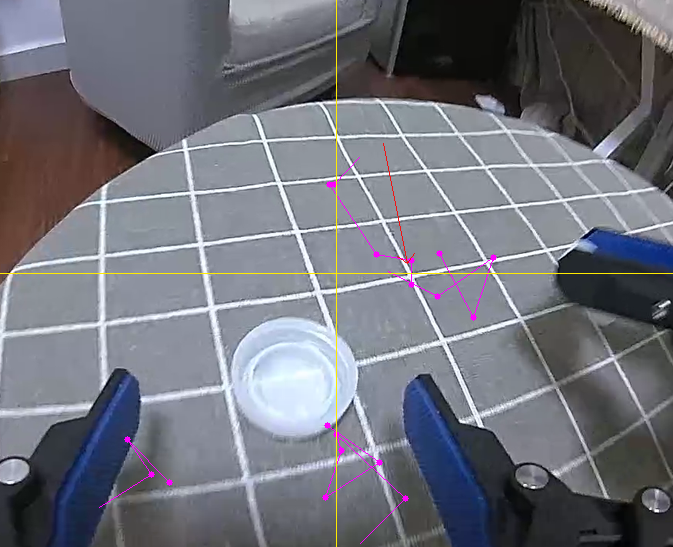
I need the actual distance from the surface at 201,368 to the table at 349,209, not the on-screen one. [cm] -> 10.1
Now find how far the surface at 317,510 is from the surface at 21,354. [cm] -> 11.3
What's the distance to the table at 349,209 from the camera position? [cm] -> 21.3
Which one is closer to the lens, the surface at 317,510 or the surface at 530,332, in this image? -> surface at 317,510
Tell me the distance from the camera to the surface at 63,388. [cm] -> 13.4
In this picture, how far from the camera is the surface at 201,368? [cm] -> 15.1
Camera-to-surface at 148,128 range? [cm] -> 81.5
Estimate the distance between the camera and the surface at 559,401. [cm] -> 16.6
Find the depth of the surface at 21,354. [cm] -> 13.7
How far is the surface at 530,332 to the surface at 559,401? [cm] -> 3.2
